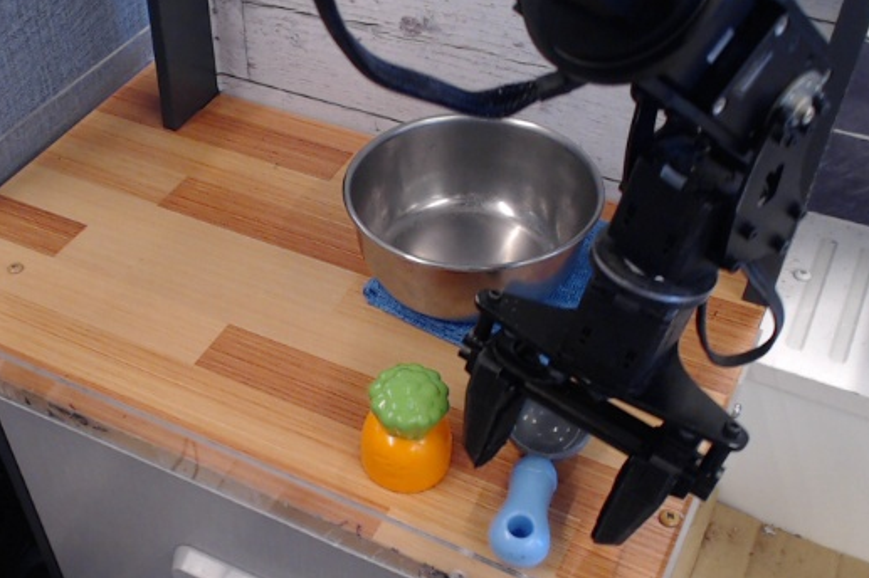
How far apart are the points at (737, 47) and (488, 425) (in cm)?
17.1
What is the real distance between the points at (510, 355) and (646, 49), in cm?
16.6
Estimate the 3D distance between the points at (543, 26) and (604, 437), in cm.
17.6
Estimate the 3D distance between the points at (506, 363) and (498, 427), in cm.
3.3
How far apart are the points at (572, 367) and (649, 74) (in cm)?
14.3
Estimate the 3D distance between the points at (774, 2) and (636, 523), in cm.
18.5
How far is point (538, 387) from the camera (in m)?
0.369
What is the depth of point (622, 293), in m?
0.312
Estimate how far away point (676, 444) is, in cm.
34.3
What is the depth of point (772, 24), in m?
0.247
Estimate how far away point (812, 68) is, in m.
0.266
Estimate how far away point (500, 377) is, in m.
0.366
